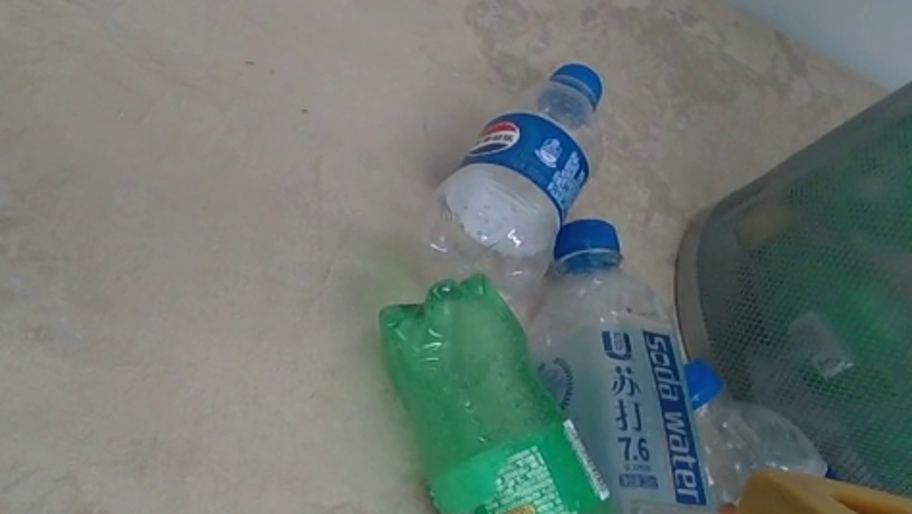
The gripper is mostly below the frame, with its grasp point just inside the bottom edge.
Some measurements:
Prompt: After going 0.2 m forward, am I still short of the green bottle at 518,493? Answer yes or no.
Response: no

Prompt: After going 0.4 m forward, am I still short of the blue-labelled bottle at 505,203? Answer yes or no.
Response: no

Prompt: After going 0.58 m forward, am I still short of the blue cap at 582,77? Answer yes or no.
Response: no

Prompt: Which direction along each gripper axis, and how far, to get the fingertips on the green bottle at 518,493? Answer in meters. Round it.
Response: In the end effector's own frame, reaching the green bottle at 518,493 takes a move of 0.06 m right, 0.13 m down and 0.13 m forward.

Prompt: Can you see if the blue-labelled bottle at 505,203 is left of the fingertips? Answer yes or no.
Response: no

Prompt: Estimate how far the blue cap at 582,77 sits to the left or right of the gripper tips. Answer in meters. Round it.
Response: Around 0.12 m right.

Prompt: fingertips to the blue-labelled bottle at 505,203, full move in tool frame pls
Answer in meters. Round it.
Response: The gripper should go 0.07 m right, 0.06 m down and 0.23 m forward.

